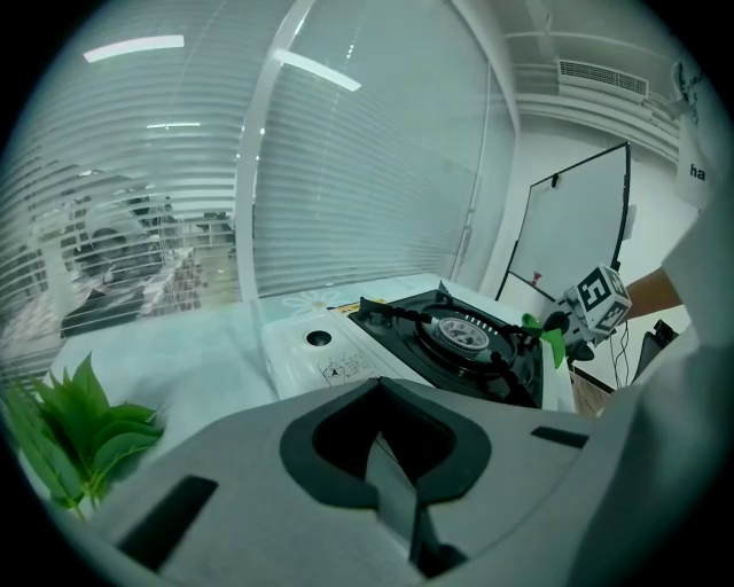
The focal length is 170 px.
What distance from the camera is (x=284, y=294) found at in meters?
0.396

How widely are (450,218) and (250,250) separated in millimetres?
883

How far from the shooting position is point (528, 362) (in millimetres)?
164

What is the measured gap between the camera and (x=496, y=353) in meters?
0.141

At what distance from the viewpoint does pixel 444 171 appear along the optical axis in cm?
63.2

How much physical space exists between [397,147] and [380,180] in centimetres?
13.3

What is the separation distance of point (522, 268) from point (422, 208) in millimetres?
1303

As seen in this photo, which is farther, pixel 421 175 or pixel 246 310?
pixel 421 175

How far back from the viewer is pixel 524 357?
6.91 inches

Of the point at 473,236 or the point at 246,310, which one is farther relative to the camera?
the point at 473,236

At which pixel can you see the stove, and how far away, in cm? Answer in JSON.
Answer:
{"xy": [345, 357], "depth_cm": 13.9}

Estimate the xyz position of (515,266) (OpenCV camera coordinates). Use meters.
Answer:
(1.400, -0.261, 1.395)

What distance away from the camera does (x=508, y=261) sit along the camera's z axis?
160.1 centimetres

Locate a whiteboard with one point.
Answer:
[574,231]

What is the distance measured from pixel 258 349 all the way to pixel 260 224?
0.262 metres

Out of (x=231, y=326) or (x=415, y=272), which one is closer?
(x=231, y=326)

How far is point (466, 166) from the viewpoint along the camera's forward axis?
723 millimetres

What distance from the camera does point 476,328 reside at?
8.60 inches

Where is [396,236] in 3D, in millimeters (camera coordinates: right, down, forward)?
(90, -208, 615)
